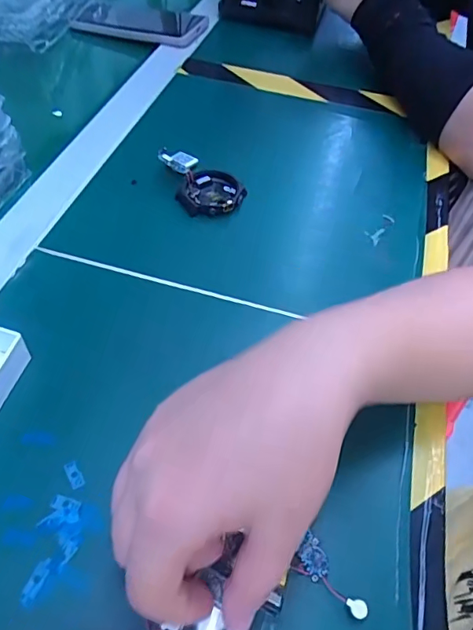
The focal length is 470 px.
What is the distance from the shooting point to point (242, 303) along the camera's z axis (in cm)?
33.6

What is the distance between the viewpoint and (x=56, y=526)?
24.1 centimetres

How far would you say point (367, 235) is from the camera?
38.6cm

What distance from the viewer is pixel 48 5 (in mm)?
537

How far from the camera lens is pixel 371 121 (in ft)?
1.626

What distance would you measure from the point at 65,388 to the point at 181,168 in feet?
0.685

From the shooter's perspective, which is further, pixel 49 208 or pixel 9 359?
pixel 49 208

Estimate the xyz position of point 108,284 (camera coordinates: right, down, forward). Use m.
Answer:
(-0.091, -0.022, 0.338)

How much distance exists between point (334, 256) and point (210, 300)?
0.118 m

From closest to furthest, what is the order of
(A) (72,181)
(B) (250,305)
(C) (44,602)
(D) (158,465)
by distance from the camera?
(D) (158,465), (C) (44,602), (B) (250,305), (A) (72,181)

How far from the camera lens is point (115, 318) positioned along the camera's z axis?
12.67 inches

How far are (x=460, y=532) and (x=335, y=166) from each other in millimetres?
329

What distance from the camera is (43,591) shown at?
22.4 cm

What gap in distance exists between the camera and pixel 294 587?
229mm

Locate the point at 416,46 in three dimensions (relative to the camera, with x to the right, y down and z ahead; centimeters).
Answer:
(20.0, -29.9, 52.9)

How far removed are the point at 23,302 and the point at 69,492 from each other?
0.450 ft

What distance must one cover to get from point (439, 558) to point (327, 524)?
60 mm

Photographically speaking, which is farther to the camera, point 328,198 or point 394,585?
point 328,198

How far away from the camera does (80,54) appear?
610mm

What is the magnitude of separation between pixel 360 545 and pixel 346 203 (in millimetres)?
273

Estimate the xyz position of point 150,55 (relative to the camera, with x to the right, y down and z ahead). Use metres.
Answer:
(-0.106, -0.319, 0.583)

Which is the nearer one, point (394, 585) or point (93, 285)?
point (394, 585)

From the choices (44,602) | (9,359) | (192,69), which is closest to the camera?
(44,602)
